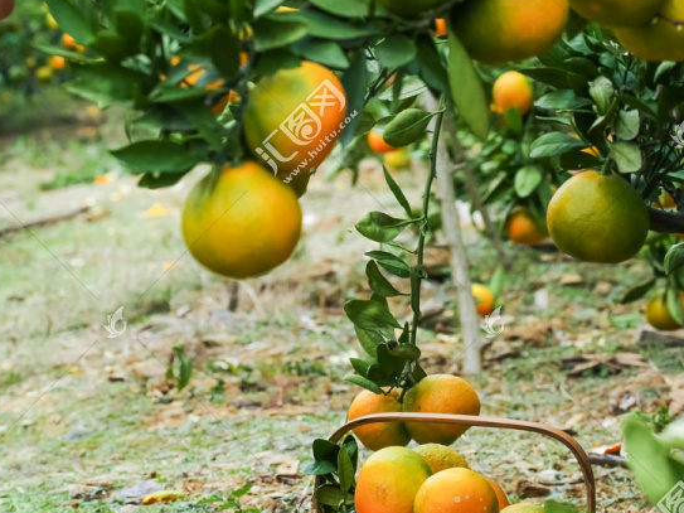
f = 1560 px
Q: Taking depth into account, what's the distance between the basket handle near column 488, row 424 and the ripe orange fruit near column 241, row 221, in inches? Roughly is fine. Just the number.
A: 16
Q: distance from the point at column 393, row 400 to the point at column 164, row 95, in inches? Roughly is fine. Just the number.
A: 20
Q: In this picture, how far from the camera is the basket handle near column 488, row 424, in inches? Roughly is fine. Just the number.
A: 47
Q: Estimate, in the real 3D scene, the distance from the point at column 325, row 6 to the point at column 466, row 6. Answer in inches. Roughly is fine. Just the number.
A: 4
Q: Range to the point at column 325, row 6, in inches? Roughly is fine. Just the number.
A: 34
